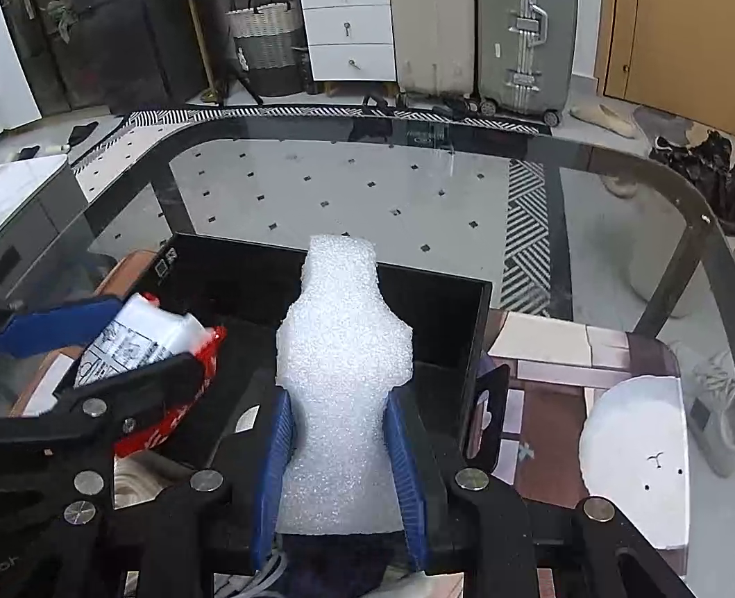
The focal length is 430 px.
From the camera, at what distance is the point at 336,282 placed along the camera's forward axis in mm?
132

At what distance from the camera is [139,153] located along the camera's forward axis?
1.48 meters

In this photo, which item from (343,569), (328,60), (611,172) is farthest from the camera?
(328,60)

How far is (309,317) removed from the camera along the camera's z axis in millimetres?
126

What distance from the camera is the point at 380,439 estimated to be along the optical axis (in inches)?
4.49

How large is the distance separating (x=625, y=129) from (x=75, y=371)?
1.77 m

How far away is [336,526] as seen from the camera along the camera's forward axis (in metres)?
0.10

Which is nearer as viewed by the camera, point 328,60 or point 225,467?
point 225,467

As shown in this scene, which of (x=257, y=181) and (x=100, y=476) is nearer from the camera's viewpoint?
(x=100, y=476)

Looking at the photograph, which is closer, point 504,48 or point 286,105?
point 504,48

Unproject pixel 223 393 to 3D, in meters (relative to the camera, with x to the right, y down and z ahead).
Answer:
(-0.082, 0.054, 0.231)

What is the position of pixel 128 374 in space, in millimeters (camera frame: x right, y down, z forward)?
(-69, 22, 109)

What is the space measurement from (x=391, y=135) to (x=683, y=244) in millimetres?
382

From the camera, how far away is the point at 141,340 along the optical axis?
139mm

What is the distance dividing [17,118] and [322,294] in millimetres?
3416

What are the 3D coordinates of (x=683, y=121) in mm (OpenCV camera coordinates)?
(1521, -826, 1476)

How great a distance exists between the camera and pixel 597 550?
0.187ft

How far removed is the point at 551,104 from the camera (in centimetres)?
131.2

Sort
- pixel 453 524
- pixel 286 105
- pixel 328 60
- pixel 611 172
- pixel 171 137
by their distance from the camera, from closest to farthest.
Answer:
pixel 453 524 → pixel 611 172 → pixel 171 137 → pixel 328 60 → pixel 286 105

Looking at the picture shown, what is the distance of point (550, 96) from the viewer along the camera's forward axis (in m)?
1.29

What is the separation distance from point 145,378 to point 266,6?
1758 millimetres

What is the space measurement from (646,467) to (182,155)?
60.3 centimetres

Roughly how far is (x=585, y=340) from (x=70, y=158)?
2189mm
